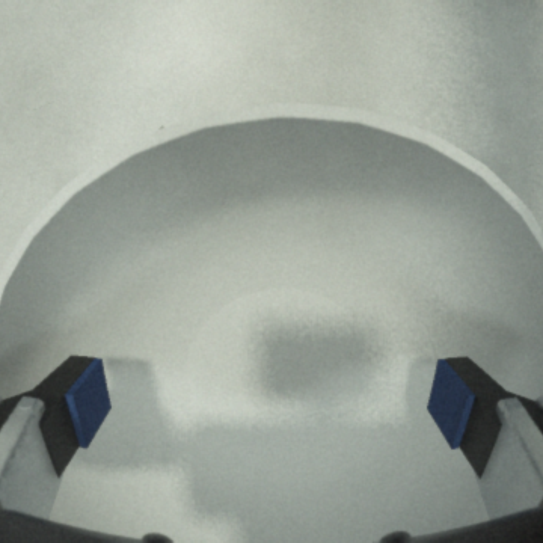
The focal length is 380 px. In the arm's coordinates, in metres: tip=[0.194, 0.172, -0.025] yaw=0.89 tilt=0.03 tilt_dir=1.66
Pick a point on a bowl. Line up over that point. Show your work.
Bowl: pixel (278, 325)
Going straight down, the gripper lands at: (267, 340)
Offset right in the image ≈ 0.004 m
Offset up in the image ≈ 0.007 m
Image right, in the arm's axes = (cos(yaw), sin(yaw)) = (cos(0.89), sin(0.89)) = (0.629, 0.777)
Image up, in the arm's axes = (-sin(yaw), cos(yaw)) = (-0.777, 0.629)
Move = offset right × image right + offset up × image up = 0.004 × (0.629, 0.777) + 0.007 × (-0.777, 0.629) = (-0.003, 0.008) m
Target = tip + move = (0.194, 0.172) + (-0.003, 0.008) = (0.191, 0.180) m
Length of the move = √((-0.003)² + 0.008²) = 0.009 m
Lined up before moving (within 0.02 m)? 0.009 < 0.02, so yes
